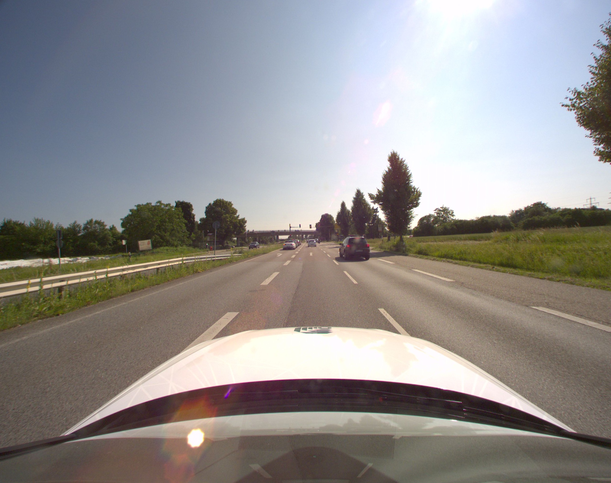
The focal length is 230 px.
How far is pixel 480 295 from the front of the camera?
19.6 ft

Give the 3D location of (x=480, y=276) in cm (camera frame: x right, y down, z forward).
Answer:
(648, 137, 870)

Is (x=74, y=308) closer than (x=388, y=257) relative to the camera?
Yes

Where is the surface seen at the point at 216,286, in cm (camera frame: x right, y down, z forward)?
(-317, 157, 778)

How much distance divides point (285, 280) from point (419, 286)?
4618 millimetres

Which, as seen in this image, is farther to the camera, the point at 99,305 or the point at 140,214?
the point at 140,214

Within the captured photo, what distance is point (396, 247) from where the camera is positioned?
87.0ft

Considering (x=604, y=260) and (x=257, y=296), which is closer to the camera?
(x=257, y=296)

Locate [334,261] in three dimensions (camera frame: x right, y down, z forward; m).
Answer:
(1.71, 1.46, 16.07)

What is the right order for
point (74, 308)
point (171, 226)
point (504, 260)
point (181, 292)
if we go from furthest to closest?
point (171, 226)
point (504, 260)
point (181, 292)
point (74, 308)

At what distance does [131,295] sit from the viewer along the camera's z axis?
6779 millimetres

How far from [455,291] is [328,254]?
16.5m

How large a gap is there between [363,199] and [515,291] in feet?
139

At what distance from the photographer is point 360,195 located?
152 feet

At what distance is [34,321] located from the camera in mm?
4697

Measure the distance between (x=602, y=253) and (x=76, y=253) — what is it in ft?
331

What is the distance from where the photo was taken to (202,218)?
2654 inches

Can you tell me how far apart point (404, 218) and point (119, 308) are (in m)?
26.2

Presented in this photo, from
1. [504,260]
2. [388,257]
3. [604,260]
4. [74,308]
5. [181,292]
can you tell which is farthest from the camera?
[388,257]

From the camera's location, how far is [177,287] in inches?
309

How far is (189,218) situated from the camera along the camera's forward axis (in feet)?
190

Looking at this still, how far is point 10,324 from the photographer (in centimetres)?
436

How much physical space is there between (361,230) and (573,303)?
138 ft
